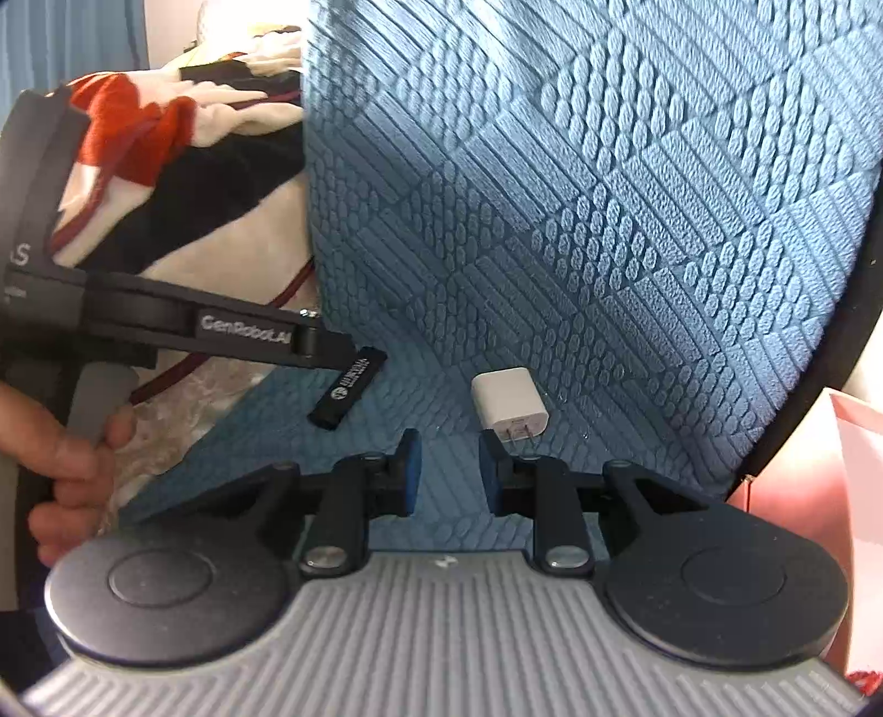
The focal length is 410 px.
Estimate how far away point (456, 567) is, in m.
0.055
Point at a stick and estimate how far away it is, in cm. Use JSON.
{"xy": [349, 394], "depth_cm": 29.7}
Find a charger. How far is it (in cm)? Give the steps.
Position in the image: (510, 405)
Edge pixels: (501, 370), (519, 440)
Apparent size = √((519 − 501)² + (440 − 370)²) = 72 px
Physical size ≈ 5.1 cm
Distance from the camera = focal length × physical size / apparent size = 410 × 5.1 / 72 = 29.0 cm
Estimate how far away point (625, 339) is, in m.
0.235
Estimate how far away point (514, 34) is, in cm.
16.5
